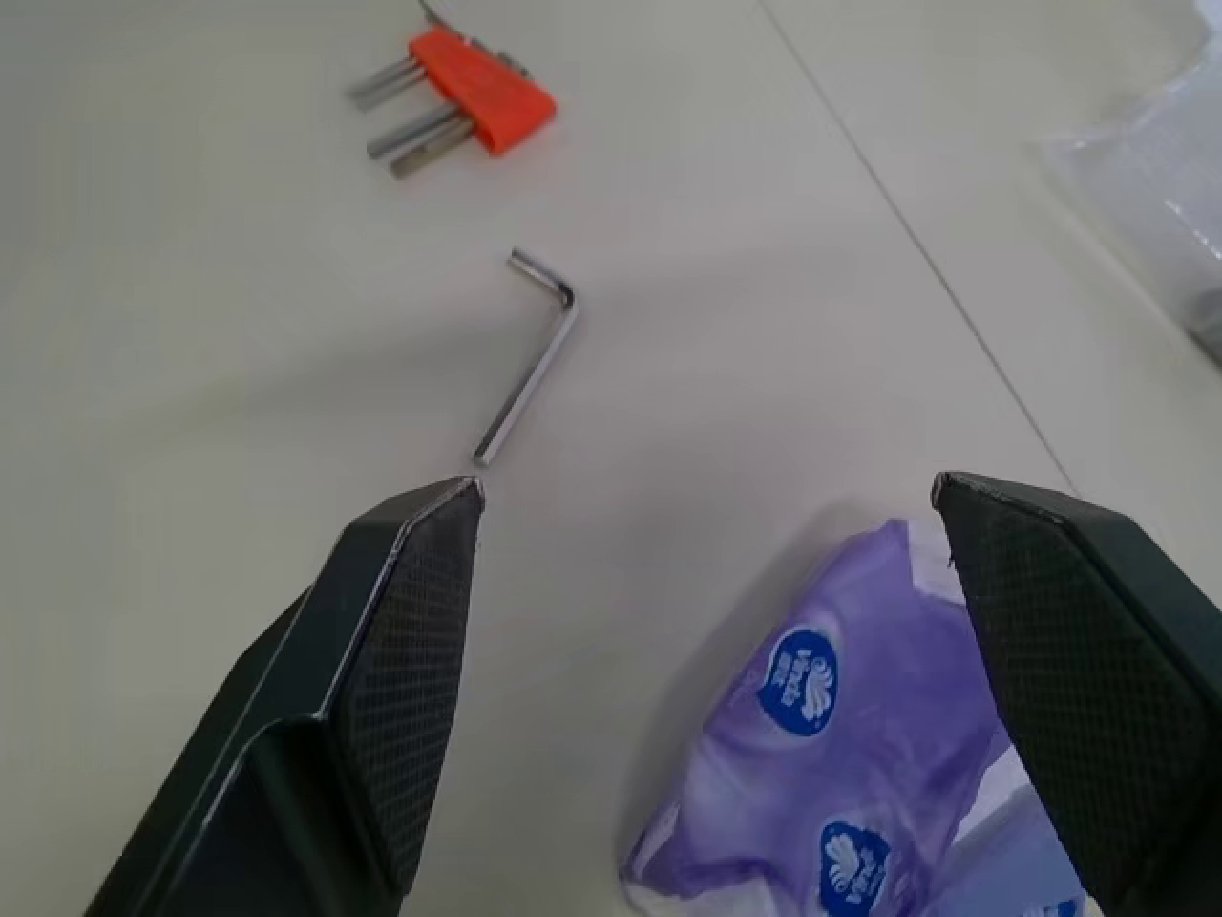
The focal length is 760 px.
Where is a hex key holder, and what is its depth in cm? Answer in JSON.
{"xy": [520, 258], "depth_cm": 24.6}
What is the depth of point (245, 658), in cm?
6.3
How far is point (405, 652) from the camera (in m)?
0.072
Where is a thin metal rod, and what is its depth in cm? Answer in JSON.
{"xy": [396, 138], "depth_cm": 24.9}
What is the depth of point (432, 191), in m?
0.245
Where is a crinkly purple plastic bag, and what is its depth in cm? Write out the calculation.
Location: (825, 791)
Edges: (732, 686), (958, 818)
Size in pixels = sqrt((958 - 732)^2 + (818 - 686)^2) = 262 px
Physical size ≈ 6.5 cm
Distance = focal length * physical size / size in pixels = 760 * 6.5 / 262 = 18.9 cm
